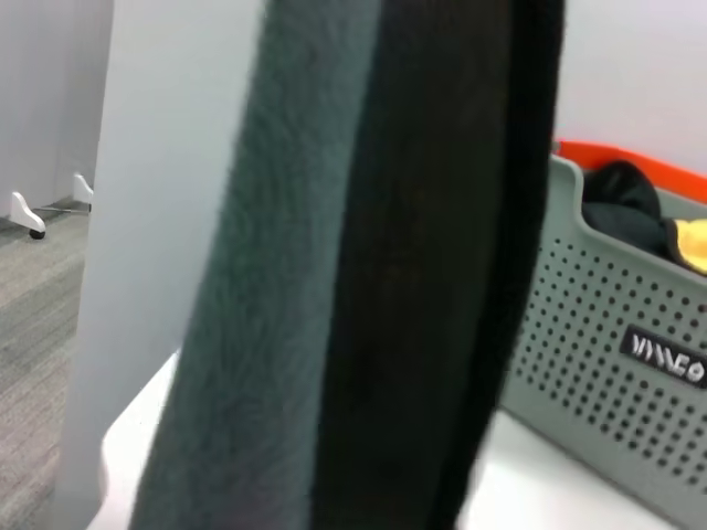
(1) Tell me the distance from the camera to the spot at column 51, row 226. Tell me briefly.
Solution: Estimated at 7.5 feet.
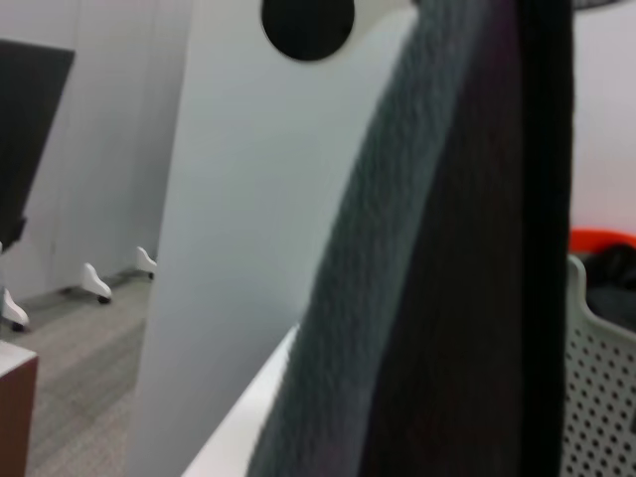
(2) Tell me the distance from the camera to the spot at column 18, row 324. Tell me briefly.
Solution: Estimated at 6.4 feet.
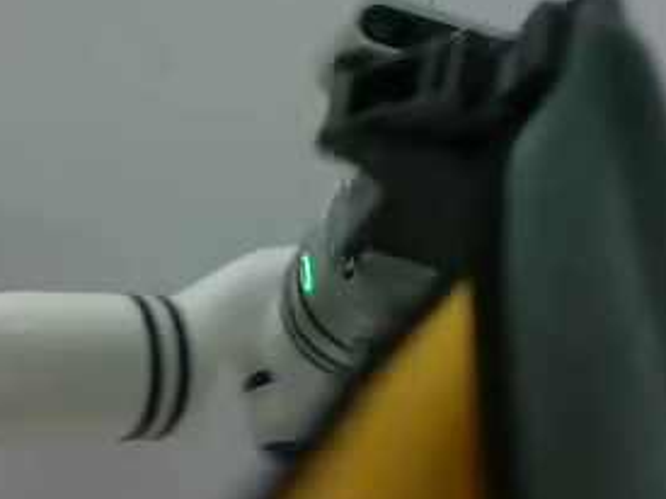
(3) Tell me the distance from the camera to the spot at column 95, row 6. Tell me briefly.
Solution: Estimated at 2.6 feet.
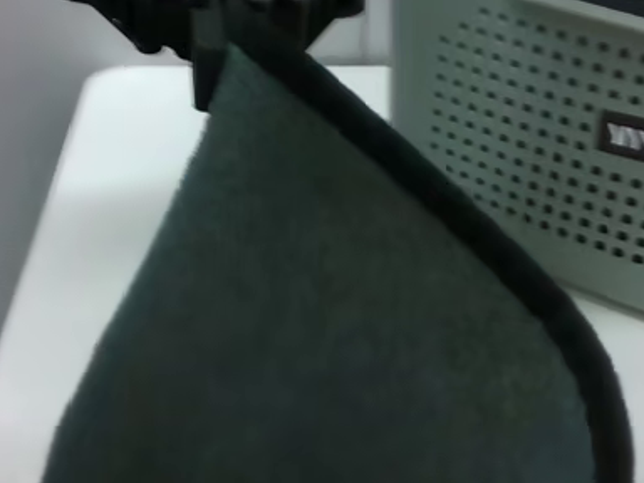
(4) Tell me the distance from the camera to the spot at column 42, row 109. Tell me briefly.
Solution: Estimated at 2.6 feet.
